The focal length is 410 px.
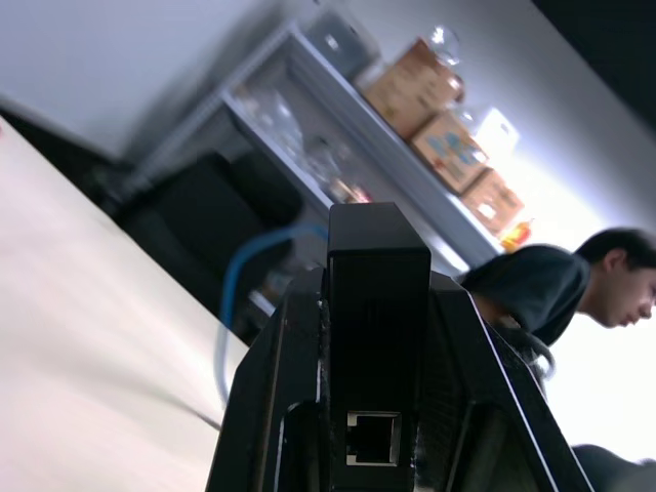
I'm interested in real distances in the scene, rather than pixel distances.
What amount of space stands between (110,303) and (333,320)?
1.446 feet

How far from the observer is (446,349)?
6.6 centimetres

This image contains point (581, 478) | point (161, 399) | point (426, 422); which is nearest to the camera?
point (581, 478)

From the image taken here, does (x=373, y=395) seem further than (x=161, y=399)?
No

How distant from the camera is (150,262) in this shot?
0.654 metres

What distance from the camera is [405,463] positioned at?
8.4cm

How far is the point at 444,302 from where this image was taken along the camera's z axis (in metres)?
0.077

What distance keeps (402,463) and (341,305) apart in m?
0.037

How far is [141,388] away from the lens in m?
0.367

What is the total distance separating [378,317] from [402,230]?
0.067 feet

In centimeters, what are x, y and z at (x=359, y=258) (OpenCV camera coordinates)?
(0.6, 0.2, 7.5)

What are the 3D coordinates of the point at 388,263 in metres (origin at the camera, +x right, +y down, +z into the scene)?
(0.011, 0.003, 0.076)

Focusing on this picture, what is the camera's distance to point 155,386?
388 millimetres

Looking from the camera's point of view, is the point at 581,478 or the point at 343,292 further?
the point at 343,292

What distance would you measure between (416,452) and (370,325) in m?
0.029

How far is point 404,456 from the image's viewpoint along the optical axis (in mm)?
83

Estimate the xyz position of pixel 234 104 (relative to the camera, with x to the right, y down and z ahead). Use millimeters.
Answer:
(-320, -495, 1371)

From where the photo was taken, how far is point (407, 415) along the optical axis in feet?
0.266

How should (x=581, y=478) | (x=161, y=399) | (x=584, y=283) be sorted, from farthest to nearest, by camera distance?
(x=584, y=283) > (x=161, y=399) > (x=581, y=478)

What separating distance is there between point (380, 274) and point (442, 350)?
0.018m

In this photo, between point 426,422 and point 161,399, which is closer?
point 426,422

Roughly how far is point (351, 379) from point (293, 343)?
0.021m

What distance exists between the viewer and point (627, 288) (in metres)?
1.006
